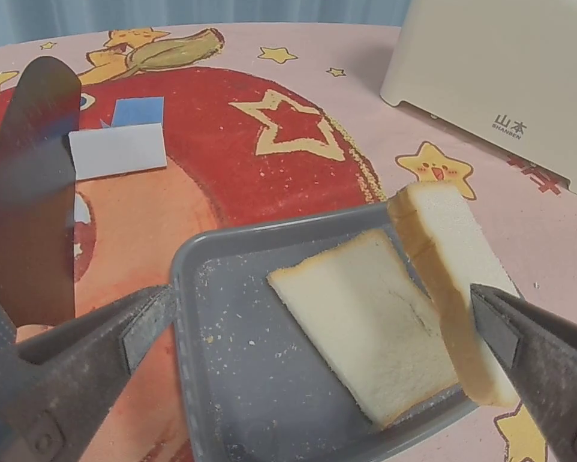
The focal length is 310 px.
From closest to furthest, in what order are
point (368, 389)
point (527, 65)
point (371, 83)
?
1. point (368, 389)
2. point (527, 65)
3. point (371, 83)

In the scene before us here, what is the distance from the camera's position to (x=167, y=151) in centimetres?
19.1

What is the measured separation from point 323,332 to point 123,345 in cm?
7.4

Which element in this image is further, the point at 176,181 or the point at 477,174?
the point at 477,174

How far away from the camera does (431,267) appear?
0.097 meters

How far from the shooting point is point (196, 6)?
0.677 m

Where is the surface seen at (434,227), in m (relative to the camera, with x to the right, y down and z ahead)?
(0.047, 0.000, 0.096)

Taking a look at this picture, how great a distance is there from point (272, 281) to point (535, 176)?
23.6 cm

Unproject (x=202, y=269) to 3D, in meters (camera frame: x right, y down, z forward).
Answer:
(-0.038, 0.018, 0.141)

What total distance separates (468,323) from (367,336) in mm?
44

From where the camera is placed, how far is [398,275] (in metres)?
0.141

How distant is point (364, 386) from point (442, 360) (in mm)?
34

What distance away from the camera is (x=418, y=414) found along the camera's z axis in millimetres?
112

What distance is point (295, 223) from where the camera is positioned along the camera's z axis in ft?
0.507

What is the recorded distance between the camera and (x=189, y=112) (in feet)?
0.713

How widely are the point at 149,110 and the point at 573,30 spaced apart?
0.315 meters

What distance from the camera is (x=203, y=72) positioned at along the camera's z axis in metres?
0.253

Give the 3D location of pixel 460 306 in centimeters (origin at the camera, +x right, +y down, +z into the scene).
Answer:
(5.3, 2.6, 9.2)

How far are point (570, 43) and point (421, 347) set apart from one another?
0.218 meters

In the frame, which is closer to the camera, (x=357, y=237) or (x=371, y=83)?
(x=357, y=237)

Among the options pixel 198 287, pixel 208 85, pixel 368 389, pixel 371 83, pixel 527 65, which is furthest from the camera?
pixel 371 83

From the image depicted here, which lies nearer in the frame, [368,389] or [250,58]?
[368,389]

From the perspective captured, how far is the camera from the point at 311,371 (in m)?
0.123
